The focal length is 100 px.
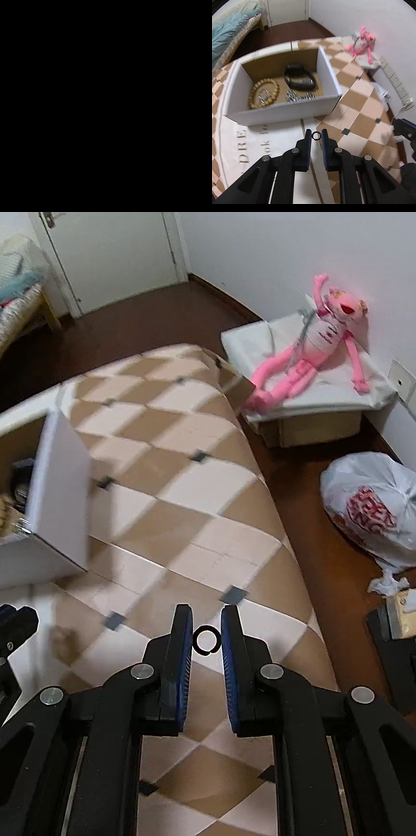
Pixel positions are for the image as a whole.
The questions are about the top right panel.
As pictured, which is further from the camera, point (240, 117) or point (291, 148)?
point (291, 148)

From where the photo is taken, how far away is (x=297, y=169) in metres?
0.058

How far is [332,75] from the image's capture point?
0.438 feet

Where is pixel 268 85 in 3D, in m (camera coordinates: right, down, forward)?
(-0.105, -0.038, 0.203)

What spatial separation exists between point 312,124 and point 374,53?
794mm

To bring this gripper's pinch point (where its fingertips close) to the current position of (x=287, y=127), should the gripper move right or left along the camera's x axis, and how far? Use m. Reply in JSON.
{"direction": "left", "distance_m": 0.051}

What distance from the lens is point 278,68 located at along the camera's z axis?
19.6 centimetres

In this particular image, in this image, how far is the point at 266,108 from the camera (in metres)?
0.109

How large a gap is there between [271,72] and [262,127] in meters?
0.121

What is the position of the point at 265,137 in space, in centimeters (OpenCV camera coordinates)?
(-9.0, 6.4, 15.5)

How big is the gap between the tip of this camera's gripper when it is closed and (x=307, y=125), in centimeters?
4.3

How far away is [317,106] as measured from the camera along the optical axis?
13.4 centimetres

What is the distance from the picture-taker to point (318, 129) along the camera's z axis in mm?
167

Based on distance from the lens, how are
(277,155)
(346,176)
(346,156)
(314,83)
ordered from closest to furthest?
1. (346,176)
2. (346,156)
3. (277,155)
4. (314,83)

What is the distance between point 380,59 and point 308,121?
75.7 centimetres

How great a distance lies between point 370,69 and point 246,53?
61.92 inches

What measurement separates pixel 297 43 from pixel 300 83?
19.2cm

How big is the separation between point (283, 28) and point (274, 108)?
1.950 m

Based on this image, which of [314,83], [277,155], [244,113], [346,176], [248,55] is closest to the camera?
[346,176]

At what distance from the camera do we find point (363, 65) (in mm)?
625

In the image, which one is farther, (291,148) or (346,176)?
(291,148)

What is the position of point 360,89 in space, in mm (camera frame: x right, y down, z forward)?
(110, -32, 211)

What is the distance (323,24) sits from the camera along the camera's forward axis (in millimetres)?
1189

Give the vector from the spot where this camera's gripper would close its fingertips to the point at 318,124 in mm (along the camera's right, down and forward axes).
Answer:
(6, -1, 43)

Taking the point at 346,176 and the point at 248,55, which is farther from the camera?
the point at 248,55

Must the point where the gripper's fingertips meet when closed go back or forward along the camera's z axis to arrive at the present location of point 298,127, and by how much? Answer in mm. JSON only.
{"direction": "forward", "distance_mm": 38}

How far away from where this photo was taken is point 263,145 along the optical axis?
0.148 metres
